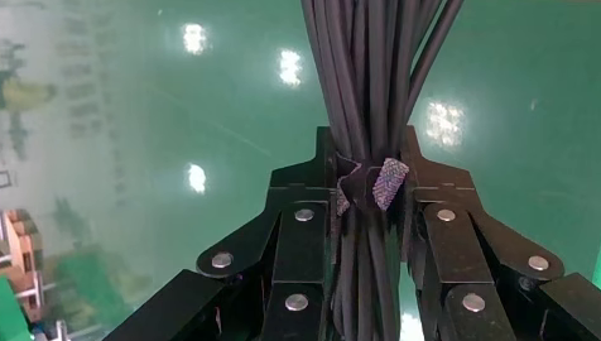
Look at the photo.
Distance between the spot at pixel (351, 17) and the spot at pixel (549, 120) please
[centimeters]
Approximately 35 cm.

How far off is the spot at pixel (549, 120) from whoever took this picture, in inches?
Approximately 17 in.

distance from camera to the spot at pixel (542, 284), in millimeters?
Approximately 101 mm.

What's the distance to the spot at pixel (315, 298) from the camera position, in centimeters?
Approximately 10 cm.

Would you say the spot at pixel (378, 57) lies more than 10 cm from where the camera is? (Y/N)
Y.

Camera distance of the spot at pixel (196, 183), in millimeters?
Approximately 1003 mm.

